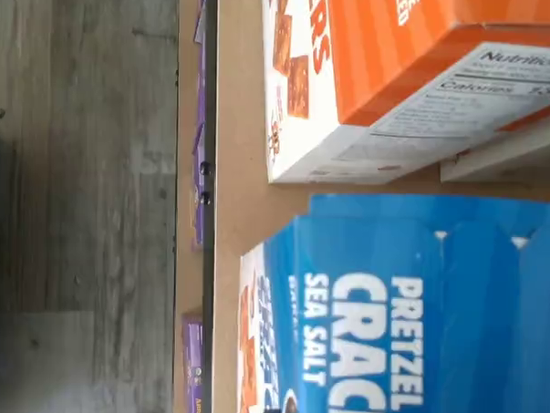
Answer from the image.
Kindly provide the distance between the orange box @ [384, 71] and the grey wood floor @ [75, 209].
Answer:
about 0.946 metres
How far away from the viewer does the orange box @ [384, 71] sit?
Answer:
about 0.161 metres
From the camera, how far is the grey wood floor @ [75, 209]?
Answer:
about 1.018 metres
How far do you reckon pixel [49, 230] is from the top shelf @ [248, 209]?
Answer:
about 0.784 metres
